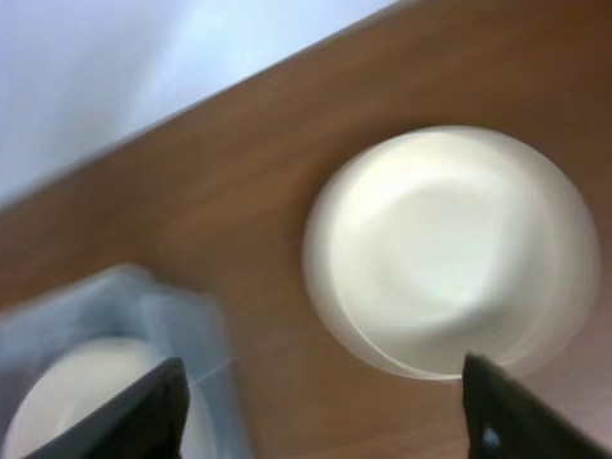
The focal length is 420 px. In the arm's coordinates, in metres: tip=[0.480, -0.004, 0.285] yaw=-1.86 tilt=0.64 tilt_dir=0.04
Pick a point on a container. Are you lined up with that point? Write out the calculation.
Container: pixel (129, 306)
Going straight down, the gripper lands at: (392, 320)
Offset right in the picture ≈ -0.275 m
Offset up in the picture ≈ 0.010 m
Picture right, in the arm's axes = (cos(yaw), sin(yaw)) = (cos(-1.86), sin(-1.86)) = (-0.285, -0.958)
Picture up, in the arm's axes = (-sin(yaw), cos(yaw)) = (0.958, -0.285)
Move = offset right · picture right + offset up · picture up = -0.275 · (-0.285, -0.958) + 0.010 · (0.958, -0.285) = (0.088, 0.261) m
New position = tip + move = (0.480, -0.004) + (0.088, 0.261) = (0.568, 0.257) m
Length of the move = √(0.088² + 0.261²) = 0.275 m
Lined up (within 0.02 m)? 0.275 ≥ 0.02, so no
